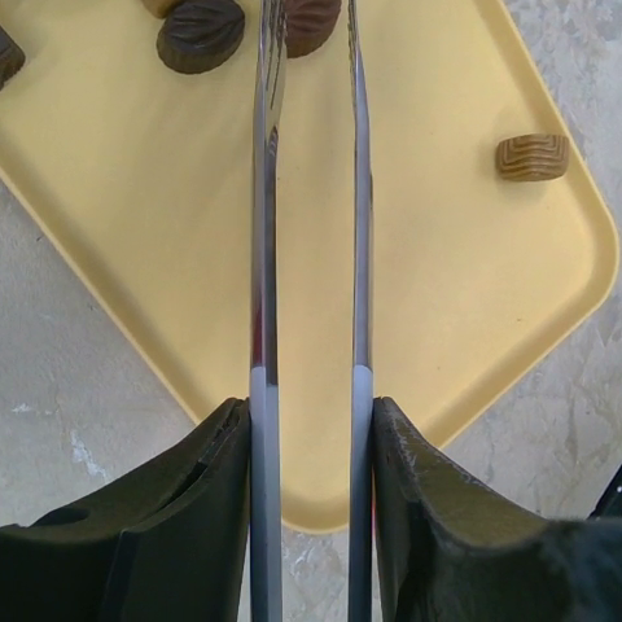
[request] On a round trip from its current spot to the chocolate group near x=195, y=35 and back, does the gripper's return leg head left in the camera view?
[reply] no
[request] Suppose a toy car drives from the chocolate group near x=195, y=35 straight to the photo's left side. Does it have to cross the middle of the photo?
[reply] no
